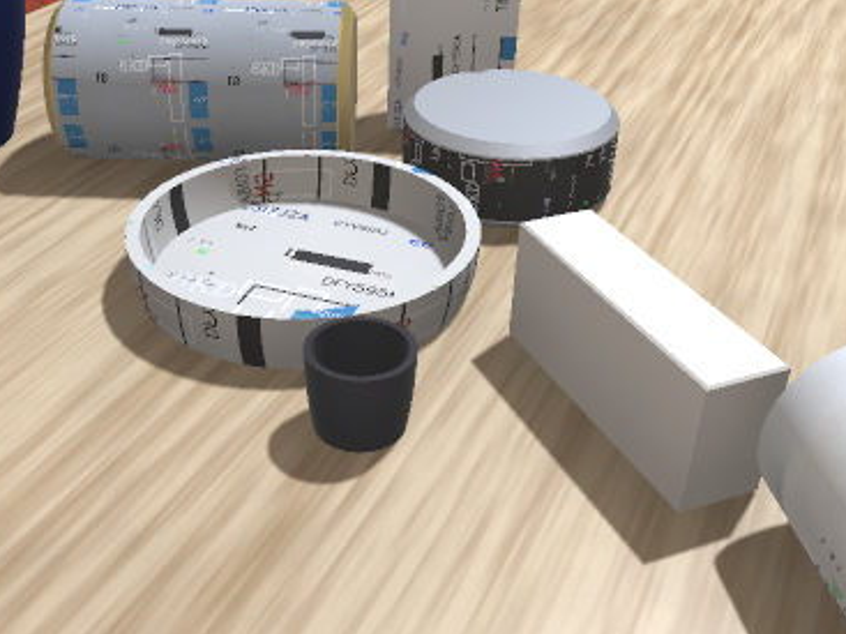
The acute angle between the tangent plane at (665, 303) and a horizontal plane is 0°.
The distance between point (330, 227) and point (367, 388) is 134 millimeters.
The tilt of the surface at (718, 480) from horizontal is 90°.
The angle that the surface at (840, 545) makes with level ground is 85°.
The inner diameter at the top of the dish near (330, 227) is 113 millimeters.
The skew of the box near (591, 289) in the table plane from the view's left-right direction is 65°.
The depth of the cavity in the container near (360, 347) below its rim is 20 millimeters.
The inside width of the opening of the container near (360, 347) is 28 millimeters.
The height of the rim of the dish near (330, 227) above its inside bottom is 18 millimeters.
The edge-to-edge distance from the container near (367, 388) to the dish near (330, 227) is 10 millimeters.
